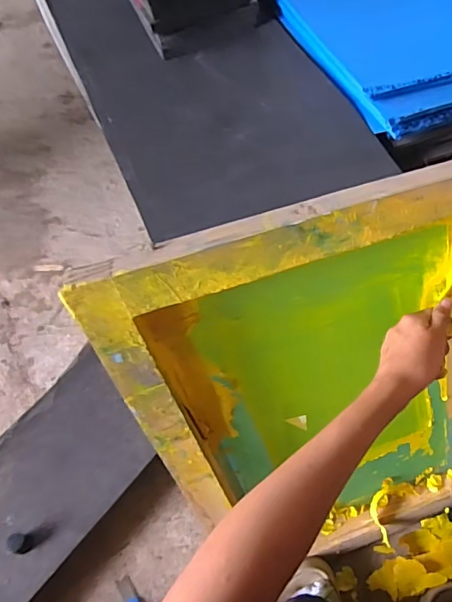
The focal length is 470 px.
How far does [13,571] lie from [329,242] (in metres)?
0.594

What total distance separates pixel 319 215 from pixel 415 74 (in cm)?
36.3

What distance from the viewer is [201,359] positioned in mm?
455

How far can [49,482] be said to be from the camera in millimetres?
722

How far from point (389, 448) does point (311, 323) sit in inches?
9.02

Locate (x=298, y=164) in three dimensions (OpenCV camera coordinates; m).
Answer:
(0.107, -0.181, 0.677)

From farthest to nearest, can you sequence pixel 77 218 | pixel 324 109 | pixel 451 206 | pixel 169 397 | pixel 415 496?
pixel 77 218
pixel 324 109
pixel 415 496
pixel 169 397
pixel 451 206

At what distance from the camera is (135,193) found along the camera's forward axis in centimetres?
67.1

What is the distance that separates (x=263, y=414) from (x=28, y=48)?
1291 millimetres

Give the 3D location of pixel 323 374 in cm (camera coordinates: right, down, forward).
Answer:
(10.5, 8.0, 48.7)

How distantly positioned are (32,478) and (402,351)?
588mm

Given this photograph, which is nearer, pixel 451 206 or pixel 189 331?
pixel 451 206

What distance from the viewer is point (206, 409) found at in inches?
18.96

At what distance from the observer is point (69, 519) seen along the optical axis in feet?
2.253

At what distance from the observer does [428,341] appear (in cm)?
35.9

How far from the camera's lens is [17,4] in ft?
5.287

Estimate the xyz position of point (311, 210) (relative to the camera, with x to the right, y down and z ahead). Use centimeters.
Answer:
(7.1, -6.8, 38.4)

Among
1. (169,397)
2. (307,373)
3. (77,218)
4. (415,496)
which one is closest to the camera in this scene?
(169,397)

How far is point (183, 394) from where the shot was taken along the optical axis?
46.3 centimetres

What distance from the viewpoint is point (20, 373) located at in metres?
0.886

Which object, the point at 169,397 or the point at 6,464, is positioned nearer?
the point at 169,397

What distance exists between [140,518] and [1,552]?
6.68 inches

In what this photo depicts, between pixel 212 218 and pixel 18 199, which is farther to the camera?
pixel 18 199
